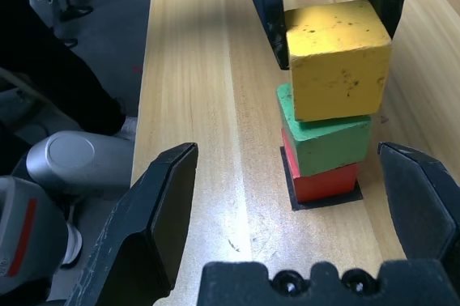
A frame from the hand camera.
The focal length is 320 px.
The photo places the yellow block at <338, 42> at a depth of 12.9 cm.
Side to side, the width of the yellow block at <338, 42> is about 4.0 cm.
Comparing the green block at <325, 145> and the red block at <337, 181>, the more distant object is the red block.
